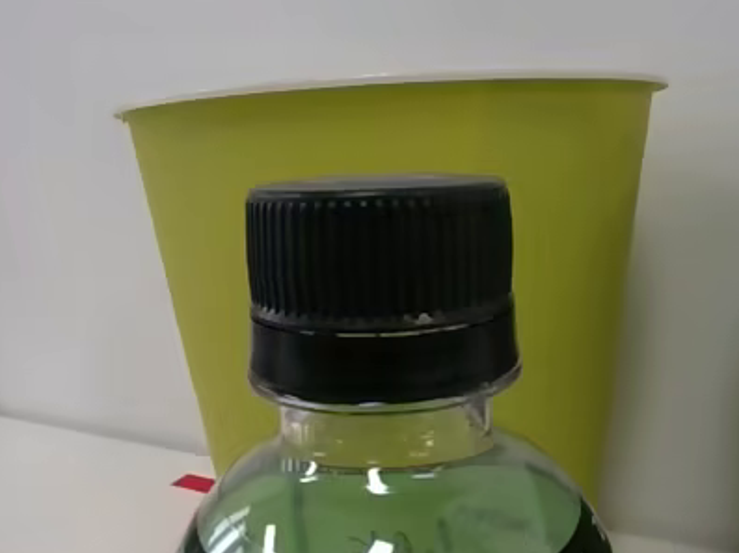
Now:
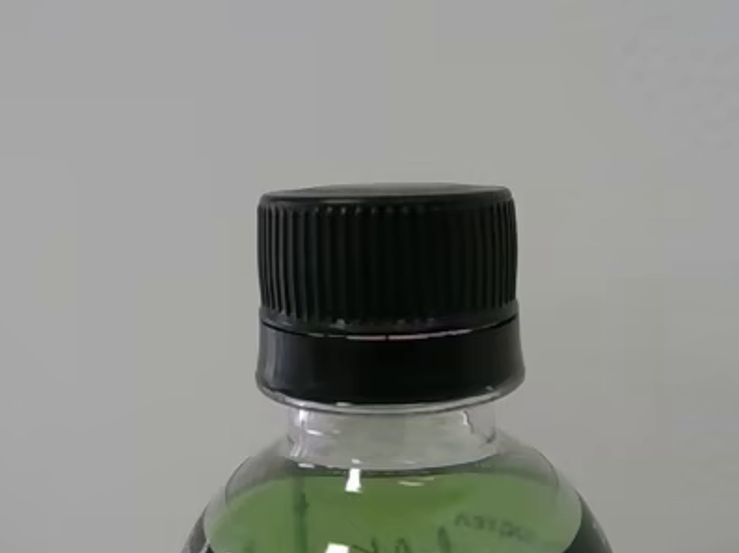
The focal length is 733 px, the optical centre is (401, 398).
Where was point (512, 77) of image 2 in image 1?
out of view
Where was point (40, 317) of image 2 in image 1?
out of view
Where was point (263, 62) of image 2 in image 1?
out of view
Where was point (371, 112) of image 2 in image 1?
out of view
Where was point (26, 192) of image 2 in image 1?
out of view
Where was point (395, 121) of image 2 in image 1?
out of view
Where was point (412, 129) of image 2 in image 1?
out of view
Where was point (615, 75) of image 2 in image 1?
out of view
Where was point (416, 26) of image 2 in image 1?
out of view
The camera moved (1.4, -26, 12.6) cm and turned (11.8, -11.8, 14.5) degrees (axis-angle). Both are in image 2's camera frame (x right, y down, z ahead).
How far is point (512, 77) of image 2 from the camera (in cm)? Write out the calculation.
Same point in image 1: out of view, so can't triangulate
Depth by eye ≈ 21.3 cm
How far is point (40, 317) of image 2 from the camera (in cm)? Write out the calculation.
Same point in image 1: out of view, so can't triangulate
Depth by eye ≈ 32.8 cm
